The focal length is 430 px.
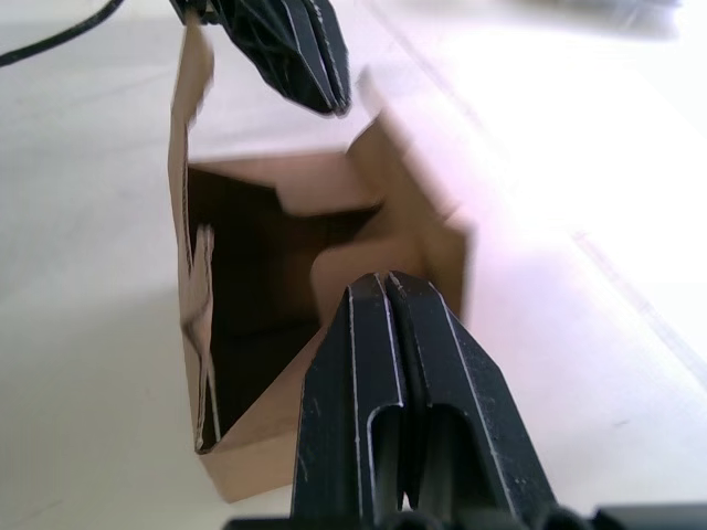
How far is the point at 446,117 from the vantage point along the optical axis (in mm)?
278

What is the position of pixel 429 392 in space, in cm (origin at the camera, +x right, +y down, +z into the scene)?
(1.0, 1.8, 6.0)

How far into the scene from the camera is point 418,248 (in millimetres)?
108

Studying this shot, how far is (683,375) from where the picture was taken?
17.3 centimetres

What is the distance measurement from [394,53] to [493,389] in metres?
0.310

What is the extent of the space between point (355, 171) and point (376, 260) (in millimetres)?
47

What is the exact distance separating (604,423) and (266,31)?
175 millimetres

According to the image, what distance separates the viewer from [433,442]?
0.061 meters

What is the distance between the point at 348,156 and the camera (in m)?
0.147

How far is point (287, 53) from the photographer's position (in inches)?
5.06

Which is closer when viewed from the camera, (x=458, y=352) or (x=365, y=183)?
(x=458, y=352)

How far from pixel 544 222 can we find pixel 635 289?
0.173ft

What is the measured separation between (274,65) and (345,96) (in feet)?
0.082

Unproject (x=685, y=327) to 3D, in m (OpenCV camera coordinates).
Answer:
(0.144, 0.028, 0.187)

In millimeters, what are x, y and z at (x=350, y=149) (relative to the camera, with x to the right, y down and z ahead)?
(-1, -39, 148)

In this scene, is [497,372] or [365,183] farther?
[365,183]

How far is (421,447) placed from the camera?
0.061m

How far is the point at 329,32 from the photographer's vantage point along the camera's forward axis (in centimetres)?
12.9

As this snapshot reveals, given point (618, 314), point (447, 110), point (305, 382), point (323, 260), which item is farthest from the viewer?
point (447, 110)

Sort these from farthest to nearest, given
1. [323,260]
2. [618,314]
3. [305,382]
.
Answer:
[618,314] > [323,260] > [305,382]

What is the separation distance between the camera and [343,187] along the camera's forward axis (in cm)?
13.8

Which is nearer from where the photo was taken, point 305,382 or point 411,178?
point 305,382

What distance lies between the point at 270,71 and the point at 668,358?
0.190m
